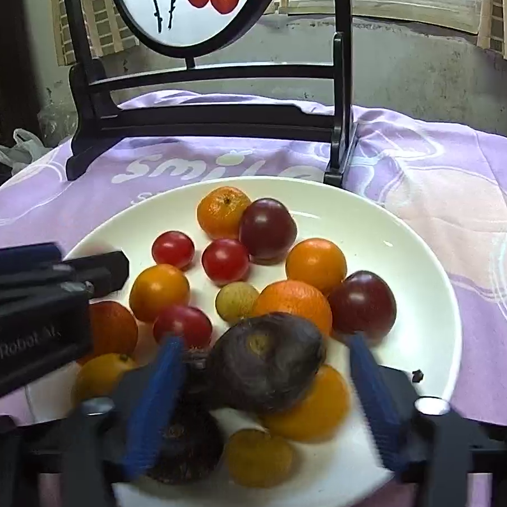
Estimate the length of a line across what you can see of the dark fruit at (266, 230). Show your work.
Actual size ~ 3.7 cm
Edges: (244, 245), (291, 215)
Size in the image = sqrt((291 - 244)**2 + (245 - 215)**2) = 56 px
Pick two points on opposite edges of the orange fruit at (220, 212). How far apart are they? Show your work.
Actual size ~ 4.1 cm
Edges: (211, 237), (231, 186)
Size in the image = sqrt((231 - 211)**2 + (237 - 186)**2) = 55 px
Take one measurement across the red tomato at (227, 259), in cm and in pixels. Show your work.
Actual size ~ 3.1 cm
Edges: (203, 267), (248, 253)
Size in the image = sqrt((248 - 203)**2 + (267 - 253)**2) = 47 px
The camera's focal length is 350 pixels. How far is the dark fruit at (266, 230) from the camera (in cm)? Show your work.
Distance = focal length * actual size / size in the image = 350 * 3.7 / 56 = 23.1 cm
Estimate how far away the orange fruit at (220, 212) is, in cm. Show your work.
Distance = focal length * actual size / size in the image = 350 * 4.1 / 55 = 26.1 cm
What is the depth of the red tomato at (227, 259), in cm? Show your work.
Distance = focal length * actual size / size in the image = 350 * 3.1 / 47 = 23.1 cm
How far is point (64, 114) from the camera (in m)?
1.202
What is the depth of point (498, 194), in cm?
27.3
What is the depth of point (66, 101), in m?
1.186
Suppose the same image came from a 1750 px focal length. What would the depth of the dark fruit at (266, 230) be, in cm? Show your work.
Distance = focal length * actual size / size in the image = 1750 * 3.7 / 56 = 115.6 cm
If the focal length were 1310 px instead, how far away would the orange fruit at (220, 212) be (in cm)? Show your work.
Distance = focal length * actual size / size in the image = 1310 * 4.1 / 55 = 97.7 cm
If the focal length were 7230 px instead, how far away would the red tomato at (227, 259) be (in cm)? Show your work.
Distance = focal length * actual size / size in the image = 7230 * 3.1 / 47 = 476.9 cm
